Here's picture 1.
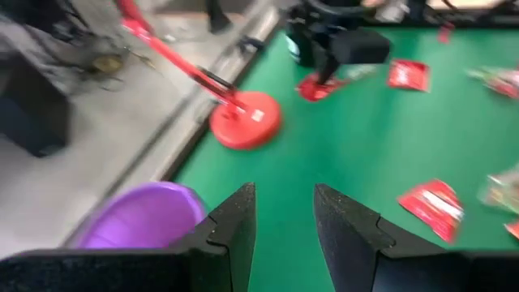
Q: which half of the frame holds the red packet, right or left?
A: right
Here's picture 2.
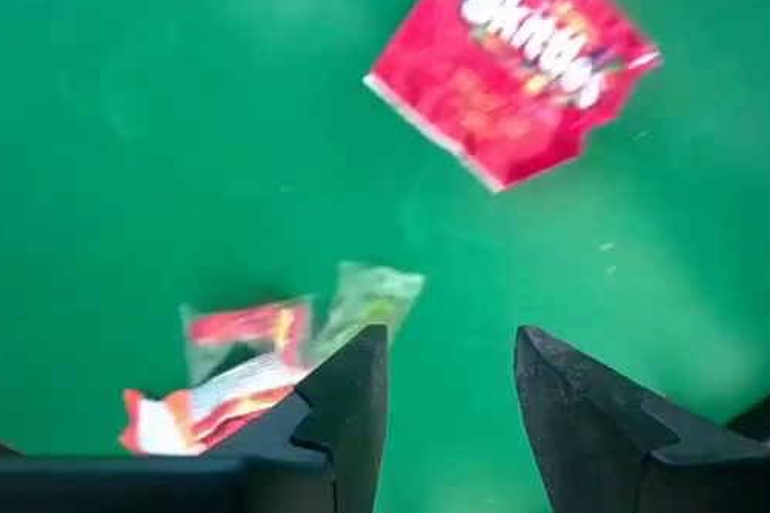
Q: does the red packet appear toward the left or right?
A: right
